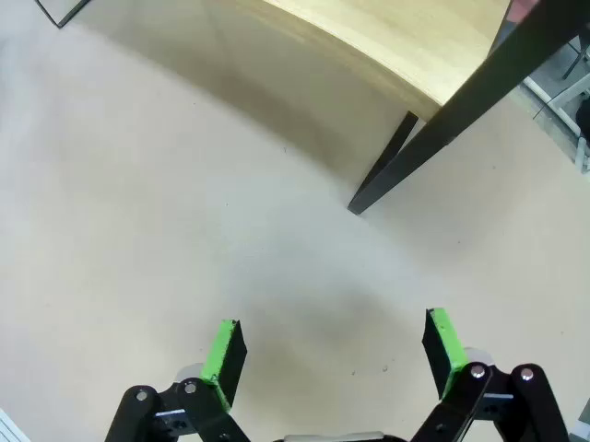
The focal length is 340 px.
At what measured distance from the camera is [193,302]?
23.7cm

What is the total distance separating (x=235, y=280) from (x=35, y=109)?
0.891 ft

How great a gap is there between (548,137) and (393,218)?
0.21m

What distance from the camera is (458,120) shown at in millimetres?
105

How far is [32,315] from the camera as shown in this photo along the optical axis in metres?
0.23

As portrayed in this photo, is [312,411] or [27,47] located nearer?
[312,411]

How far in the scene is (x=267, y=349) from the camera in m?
0.23

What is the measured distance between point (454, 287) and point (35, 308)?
35.7 centimetres

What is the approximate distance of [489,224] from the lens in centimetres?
25.0

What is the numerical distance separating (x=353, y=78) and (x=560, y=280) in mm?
273

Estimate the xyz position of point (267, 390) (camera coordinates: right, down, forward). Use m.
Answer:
(-0.015, 0.120, 0.231)

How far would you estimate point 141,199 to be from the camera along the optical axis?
24.6 centimetres

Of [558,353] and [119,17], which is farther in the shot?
[119,17]

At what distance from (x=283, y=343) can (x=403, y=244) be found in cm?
11.6

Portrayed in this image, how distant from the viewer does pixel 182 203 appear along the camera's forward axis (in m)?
0.25

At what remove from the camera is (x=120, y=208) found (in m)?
0.24

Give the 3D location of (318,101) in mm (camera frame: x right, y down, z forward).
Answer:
(24, -105, 258)

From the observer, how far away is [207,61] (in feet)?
0.86

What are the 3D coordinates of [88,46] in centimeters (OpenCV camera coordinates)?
(-20.6, -19.0, 26.5)

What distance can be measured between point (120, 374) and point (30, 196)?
180 millimetres
